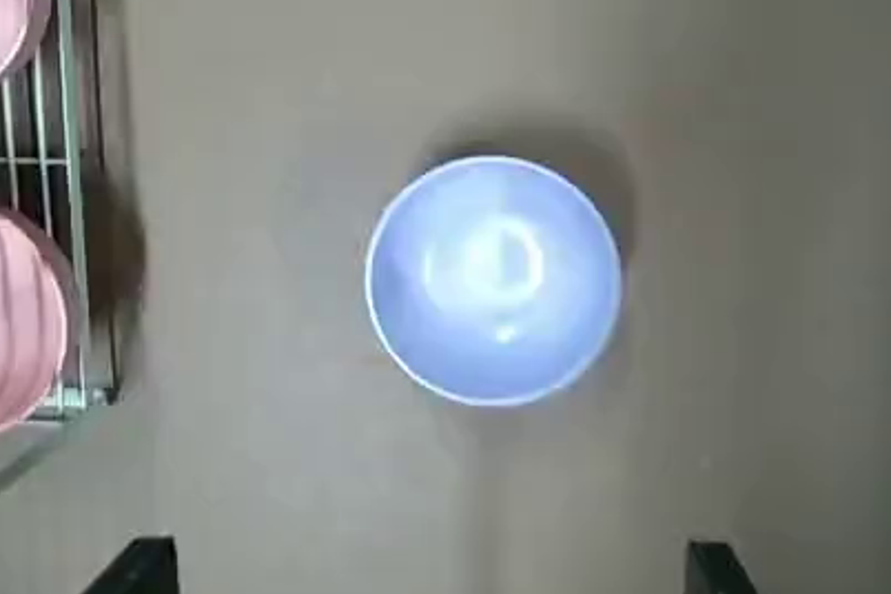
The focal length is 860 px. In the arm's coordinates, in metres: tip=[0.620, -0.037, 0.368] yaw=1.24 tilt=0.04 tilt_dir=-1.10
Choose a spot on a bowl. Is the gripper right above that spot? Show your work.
Bowl: pixel (493, 278)
Where the gripper would land: (495, 267)
Error right in the picture ~ -0.001 m
Error up in the picture ~ -0.006 m
Picture right, in the arm's axes = (cos(yaw), sin(yaw)) = (cos(1.24), sin(1.24)) = (0.325, 0.946)
Picture up, in the arm's axes = (-sin(yaw), cos(yaw)) = (-0.946, 0.325)
Move = error right * picture right + error up * picture up = -0.001 * (0.325, 0.946) + (-0.006) * (-0.946, 0.325) = (0.005, -0.003) m
Goal = tip + move = (0.620, -0.037) + (0.005, -0.003) = (0.625, -0.040) m
Length of the move = sqrt(0.005**2 + (-0.003)**2) = 0.006 m
Lined up (within 0.02 m)? 0.006 < 0.02, so yes
